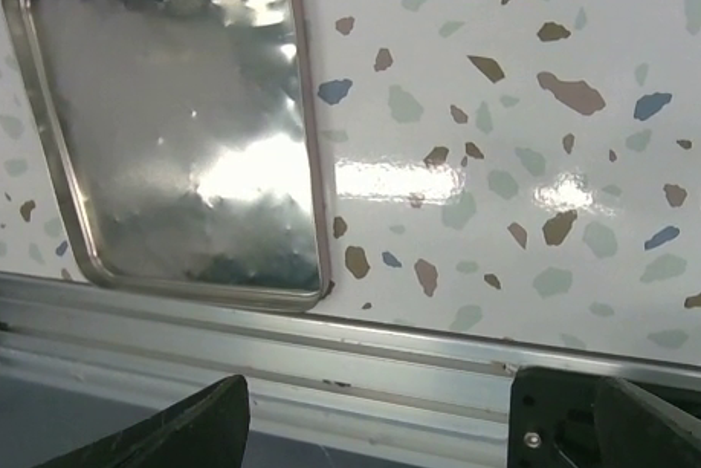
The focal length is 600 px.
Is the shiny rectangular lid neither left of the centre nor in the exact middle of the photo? no
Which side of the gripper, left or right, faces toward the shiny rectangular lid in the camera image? left
